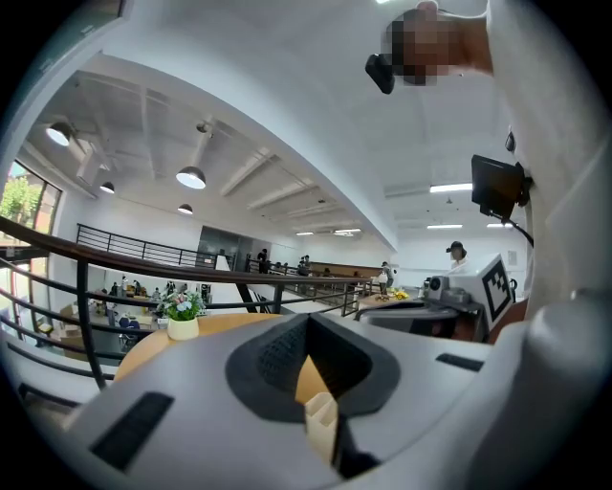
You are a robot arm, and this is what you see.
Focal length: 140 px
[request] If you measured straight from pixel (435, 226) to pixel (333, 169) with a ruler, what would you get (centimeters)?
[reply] 474.0 cm.
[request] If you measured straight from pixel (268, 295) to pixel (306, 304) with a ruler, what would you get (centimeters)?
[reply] 150.5 cm.
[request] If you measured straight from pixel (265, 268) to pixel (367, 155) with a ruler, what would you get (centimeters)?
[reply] 481.8 cm.
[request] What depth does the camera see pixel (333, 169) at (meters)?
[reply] 1.565 m.
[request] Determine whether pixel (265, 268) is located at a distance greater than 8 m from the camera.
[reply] No.
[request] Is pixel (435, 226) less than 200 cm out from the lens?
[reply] No.
